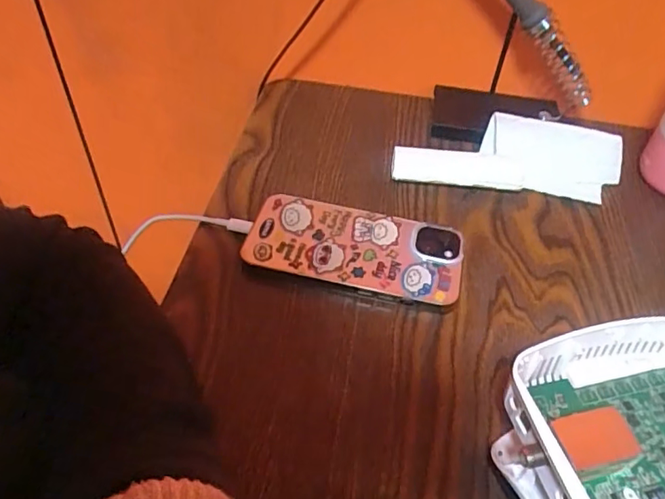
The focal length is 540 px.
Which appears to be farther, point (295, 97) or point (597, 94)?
point (295, 97)

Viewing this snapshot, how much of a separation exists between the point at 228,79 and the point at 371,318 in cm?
29.3

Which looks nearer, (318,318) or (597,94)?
(318,318)

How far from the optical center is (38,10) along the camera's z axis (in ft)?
1.917

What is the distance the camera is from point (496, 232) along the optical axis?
39.2 centimetres

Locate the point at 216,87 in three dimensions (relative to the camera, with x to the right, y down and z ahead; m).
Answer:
(-0.113, -0.158, 0.536)

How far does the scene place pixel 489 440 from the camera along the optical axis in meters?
0.284

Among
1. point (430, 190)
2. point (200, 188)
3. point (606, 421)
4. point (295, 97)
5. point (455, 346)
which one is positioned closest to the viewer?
point (606, 421)

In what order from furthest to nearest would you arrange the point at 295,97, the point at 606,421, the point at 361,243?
1. the point at 295,97
2. the point at 361,243
3. the point at 606,421

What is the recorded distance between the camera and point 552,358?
0.268 metres

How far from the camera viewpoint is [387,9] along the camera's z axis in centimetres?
42.9

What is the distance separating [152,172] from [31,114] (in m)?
0.156

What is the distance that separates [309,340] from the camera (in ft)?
1.089

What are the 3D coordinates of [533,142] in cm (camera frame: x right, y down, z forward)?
(16.0, -8.5, 42.7)

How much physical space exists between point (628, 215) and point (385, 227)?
0.188m

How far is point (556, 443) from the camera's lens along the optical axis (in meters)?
0.237

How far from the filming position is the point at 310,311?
0.349m

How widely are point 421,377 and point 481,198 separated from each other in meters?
0.169

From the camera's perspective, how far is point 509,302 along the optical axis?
0.350 metres

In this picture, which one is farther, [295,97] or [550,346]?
[295,97]

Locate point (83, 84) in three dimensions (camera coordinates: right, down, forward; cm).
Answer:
(-29.0, -19.3, 64.5)

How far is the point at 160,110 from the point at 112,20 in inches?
4.30

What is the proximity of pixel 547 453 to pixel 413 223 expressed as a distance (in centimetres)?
18.5
